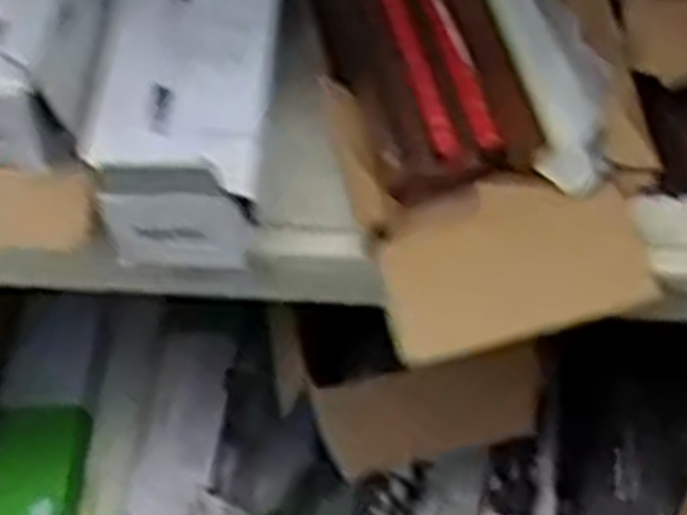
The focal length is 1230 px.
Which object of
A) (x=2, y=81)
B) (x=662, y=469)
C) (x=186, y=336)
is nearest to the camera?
(x=2, y=81)

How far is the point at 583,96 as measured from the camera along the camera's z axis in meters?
0.729

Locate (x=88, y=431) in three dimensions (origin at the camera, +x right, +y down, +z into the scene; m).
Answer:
(-0.266, 0.181, 1.327)

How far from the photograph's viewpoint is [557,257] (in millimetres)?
722

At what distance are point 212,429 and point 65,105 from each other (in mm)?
677

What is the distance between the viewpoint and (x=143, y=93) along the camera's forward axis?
0.712 meters

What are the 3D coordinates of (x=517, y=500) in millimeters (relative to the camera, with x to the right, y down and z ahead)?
(175, 244, 1246)

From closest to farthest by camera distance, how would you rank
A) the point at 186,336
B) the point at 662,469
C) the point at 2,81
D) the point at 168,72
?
the point at 2,81 < the point at 168,72 < the point at 662,469 < the point at 186,336

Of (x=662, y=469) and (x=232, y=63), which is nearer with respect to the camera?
(x=232, y=63)

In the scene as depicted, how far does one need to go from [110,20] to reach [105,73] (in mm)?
38

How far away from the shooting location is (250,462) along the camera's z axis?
120.1 cm

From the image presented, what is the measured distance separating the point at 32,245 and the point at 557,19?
0.346 m

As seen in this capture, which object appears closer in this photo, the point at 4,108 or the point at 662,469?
the point at 4,108

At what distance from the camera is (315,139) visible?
0.745 m

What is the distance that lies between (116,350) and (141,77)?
67.3 cm

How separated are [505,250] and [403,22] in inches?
6.72

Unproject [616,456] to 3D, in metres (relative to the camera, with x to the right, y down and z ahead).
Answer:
(0.255, 0.185, 1.149)

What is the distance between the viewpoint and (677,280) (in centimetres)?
71.1

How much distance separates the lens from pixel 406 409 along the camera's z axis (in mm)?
1049

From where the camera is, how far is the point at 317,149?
744mm

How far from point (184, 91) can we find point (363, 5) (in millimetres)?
141

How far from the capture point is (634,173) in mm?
729

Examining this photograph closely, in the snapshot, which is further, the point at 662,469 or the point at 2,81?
the point at 662,469
